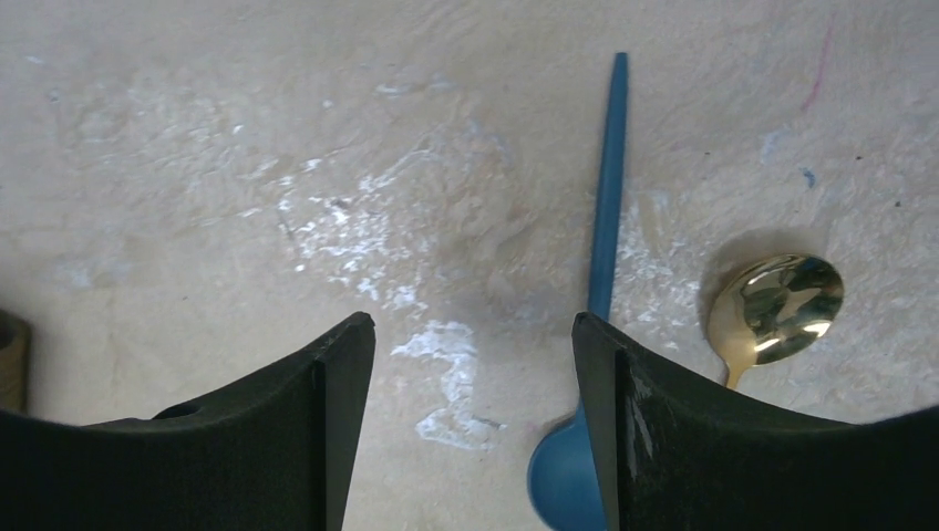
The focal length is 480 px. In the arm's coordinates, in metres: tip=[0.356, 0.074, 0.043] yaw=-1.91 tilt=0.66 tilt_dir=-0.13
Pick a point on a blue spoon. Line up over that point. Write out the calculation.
Blue spoon: at (561, 472)
Where the gripper would land: (487, 293)
Offset right in the picture ~ 0.031 m
Offset up in the picture ~ -0.073 m
Picture right, in the arm's axes = (cos(yaw), sin(yaw)) = (cos(-1.91), sin(-1.91)) = (-0.333, -0.943)
Picture up, in the arm's axes = (-sin(yaw), cos(yaw)) = (0.943, -0.333)
Move = offset right * picture right + offset up * picture up = 0.031 * (-0.333, -0.943) + (-0.073) * (0.943, -0.333) = (-0.079, -0.005) m
Target = tip + move = (0.356, 0.074) + (-0.079, -0.005) = (0.277, 0.069) m
Length of the move = sqrt((-0.079)**2 + (-0.005)**2) = 0.079 m
Lined up before the move (within 0.02 m)? 0.079 >= 0.02, so no
